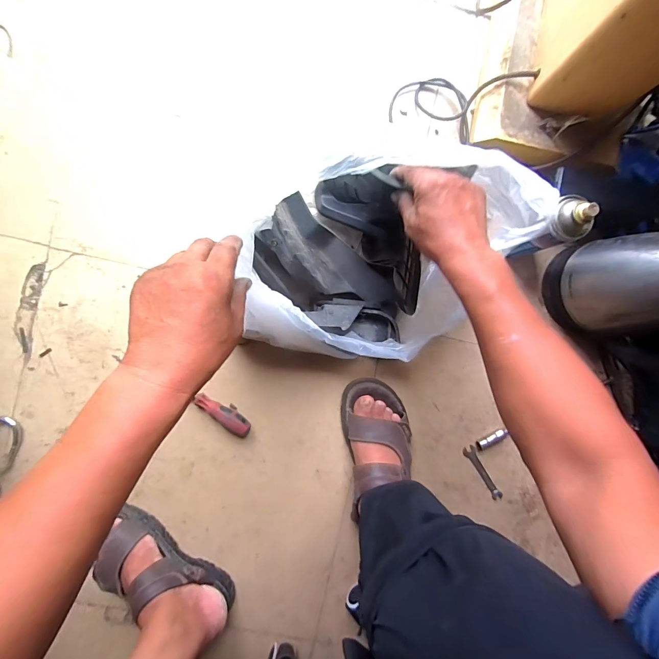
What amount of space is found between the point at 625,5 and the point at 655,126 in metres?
0.312

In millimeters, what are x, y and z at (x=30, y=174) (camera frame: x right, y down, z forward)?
(-512, -265, 580)

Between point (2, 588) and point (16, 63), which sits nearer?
point (2, 588)

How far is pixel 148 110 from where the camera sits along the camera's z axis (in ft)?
1.972

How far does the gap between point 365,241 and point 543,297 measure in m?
0.361

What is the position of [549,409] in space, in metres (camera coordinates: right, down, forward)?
(0.199, 0.073, 0.306)

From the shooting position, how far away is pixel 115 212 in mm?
583

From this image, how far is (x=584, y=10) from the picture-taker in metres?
0.494

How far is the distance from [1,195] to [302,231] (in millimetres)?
521

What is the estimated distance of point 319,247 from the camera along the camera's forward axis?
571mm

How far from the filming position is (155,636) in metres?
0.466

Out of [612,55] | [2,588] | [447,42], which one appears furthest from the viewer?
[447,42]

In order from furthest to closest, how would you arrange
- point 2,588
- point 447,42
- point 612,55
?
point 447,42 > point 612,55 > point 2,588

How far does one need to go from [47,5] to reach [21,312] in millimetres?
549

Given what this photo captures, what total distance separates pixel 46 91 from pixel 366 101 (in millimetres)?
557

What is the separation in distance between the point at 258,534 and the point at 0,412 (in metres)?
0.498

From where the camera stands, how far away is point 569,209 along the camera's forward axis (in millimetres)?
475

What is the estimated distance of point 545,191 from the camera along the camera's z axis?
0.413m

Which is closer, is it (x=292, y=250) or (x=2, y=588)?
(x=2, y=588)

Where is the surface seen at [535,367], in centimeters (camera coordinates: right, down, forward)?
(19.6, 3.6, 32.1)

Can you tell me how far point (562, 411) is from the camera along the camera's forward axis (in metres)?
0.300

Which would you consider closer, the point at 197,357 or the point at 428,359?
the point at 197,357

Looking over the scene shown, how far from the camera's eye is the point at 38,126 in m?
0.582
